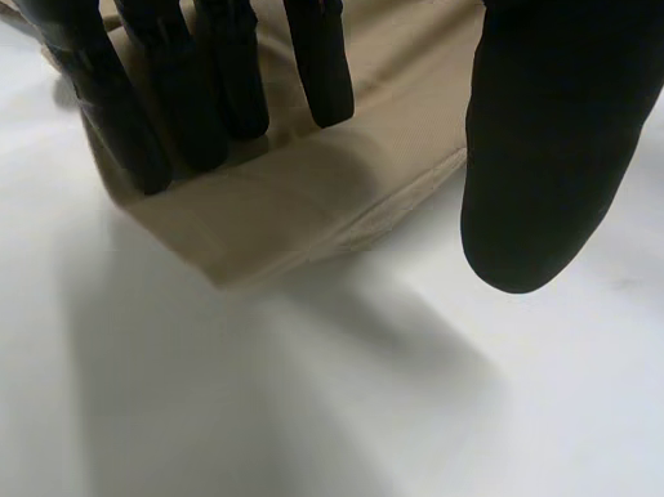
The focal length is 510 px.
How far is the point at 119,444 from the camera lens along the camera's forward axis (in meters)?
0.150

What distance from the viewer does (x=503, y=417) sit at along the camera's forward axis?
153 millimetres

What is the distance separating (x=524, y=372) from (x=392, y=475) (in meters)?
0.054

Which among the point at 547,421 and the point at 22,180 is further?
the point at 22,180

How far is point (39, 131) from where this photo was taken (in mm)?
274

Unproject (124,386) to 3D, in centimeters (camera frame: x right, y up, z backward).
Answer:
(-6.7, -4.5, -16.2)

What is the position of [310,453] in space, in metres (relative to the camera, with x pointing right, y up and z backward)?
(-0.006, -0.059, -0.147)

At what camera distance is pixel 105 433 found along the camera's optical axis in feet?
0.500

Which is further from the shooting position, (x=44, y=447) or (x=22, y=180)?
(x=22, y=180)

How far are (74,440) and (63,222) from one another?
0.339 ft

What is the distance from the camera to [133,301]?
0.184 metres

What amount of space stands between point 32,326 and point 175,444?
0.245 feet

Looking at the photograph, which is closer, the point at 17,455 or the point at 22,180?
the point at 17,455

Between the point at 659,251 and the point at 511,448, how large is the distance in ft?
0.341

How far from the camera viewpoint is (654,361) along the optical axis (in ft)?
0.546

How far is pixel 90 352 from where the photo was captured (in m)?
0.171

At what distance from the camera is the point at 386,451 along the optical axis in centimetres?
14.7

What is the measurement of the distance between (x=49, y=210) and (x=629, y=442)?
237mm

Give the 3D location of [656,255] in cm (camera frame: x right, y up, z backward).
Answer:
(12.2, -0.3, -19.5)

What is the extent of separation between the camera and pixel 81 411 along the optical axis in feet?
0.516

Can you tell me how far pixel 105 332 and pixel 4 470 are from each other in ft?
0.163
